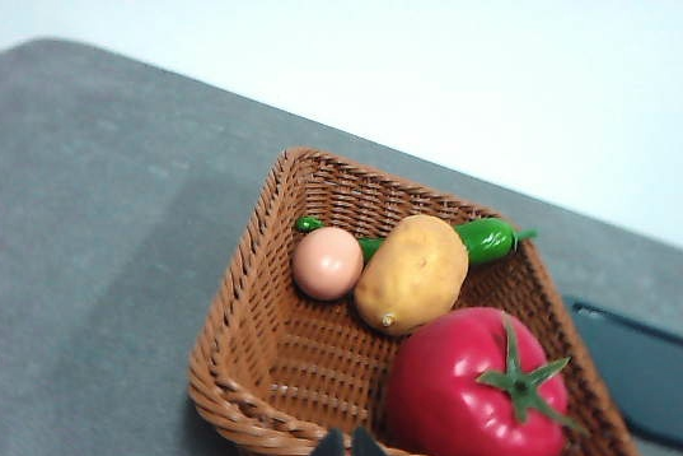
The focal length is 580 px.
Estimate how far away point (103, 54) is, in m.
0.643
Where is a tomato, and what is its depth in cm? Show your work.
Location: (475, 391)
Opposite edges: (394, 359), (572, 420)
Apparent size = √((572 − 394)² + (420 − 359)²) = 188 px
Actual size ≈ 8.1 cm
Distance from the camera = focal length × actual size / apparent size = 580 × 8.1 / 188 = 25.0 cm
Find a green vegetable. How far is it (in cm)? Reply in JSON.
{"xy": [489, 238], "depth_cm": 41.0}
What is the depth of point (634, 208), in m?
0.783
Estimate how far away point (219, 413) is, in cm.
19.7
